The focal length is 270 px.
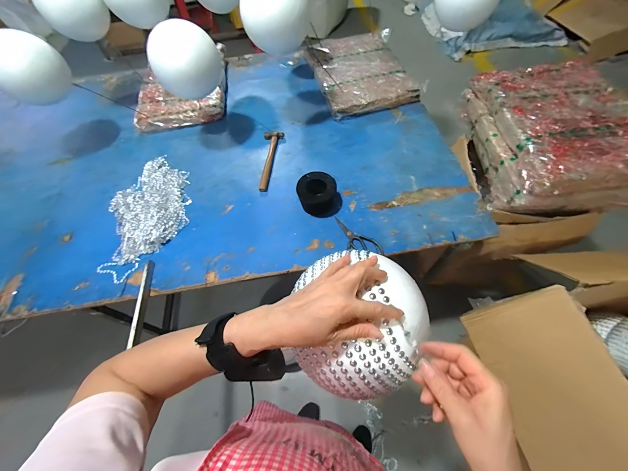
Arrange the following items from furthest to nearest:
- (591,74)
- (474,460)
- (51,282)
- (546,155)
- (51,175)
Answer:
(51,175) > (591,74) > (51,282) > (546,155) > (474,460)

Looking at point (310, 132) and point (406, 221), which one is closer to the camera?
point (406, 221)

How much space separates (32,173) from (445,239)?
155.8cm

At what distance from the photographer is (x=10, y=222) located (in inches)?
37.87

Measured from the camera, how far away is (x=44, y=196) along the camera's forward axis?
102.2cm

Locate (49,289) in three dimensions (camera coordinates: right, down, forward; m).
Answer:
(-0.807, 0.164, 0.818)

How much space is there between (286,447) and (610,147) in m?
1.038

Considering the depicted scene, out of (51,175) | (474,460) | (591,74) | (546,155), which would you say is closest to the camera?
(474,460)

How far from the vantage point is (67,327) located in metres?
1.676

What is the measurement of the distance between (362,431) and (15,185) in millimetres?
1744

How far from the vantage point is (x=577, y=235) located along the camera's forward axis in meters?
0.859

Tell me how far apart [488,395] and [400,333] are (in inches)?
3.62

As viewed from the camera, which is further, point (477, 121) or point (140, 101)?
point (140, 101)

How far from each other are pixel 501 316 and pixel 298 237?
1.949 feet

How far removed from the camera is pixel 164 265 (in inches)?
30.63

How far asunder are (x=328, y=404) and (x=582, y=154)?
1263 millimetres

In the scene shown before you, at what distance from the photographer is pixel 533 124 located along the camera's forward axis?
789mm

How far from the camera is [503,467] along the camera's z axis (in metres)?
0.225

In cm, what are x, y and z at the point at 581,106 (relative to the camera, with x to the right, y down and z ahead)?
(81.3, -39.2, 81.5)

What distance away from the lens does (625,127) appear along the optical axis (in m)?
0.761

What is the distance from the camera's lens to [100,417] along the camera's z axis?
23.6cm

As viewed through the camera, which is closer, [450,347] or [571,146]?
[450,347]

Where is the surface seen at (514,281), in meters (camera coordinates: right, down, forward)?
(1.010, 0.233, 1.347)
